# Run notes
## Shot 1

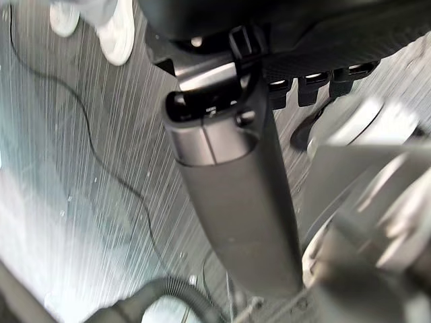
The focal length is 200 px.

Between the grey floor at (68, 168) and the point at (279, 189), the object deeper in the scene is the grey floor at (68, 168).
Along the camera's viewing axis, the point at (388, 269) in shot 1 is 15.0 cm out.
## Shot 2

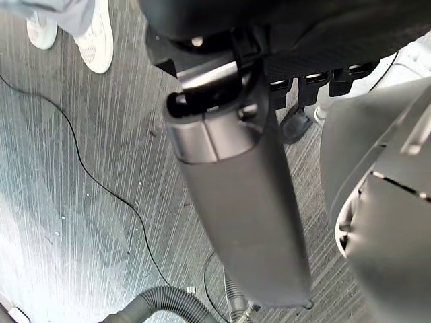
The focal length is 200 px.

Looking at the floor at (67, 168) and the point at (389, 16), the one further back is the floor at (67, 168).
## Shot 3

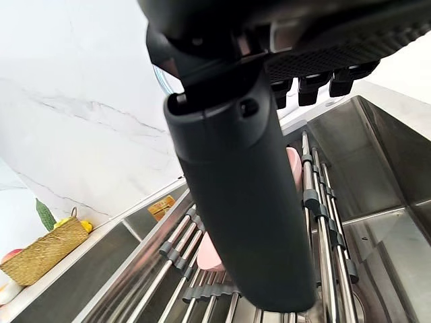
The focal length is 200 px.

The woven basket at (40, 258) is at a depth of 53.2 cm.
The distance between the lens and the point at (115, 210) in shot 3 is 67.9 cm.
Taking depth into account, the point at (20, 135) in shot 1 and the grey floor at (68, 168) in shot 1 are 29.7 cm apart.
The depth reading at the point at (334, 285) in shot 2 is 66.1 cm.
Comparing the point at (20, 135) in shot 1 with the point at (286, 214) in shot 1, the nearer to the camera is the point at (286, 214) in shot 1.
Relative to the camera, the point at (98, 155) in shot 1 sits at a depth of 85.5 cm.
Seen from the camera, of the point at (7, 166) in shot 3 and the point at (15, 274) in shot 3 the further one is the point at (7, 166) in shot 3.
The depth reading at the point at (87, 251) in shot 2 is 111.5 cm.
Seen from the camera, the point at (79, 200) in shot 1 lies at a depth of 95.6 cm.
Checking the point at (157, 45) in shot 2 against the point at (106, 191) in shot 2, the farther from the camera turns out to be the point at (106, 191) in shot 2.
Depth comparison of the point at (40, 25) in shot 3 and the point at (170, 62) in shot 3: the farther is the point at (40, 25) in shot 3.
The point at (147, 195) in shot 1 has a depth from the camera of 84.5 cm.
